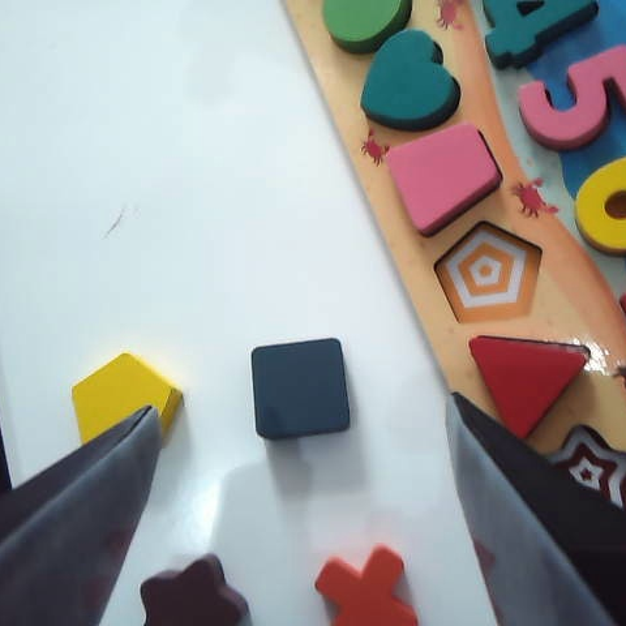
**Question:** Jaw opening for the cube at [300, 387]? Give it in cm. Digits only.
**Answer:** 3.2

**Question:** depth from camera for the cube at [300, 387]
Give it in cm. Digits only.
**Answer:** 20.2

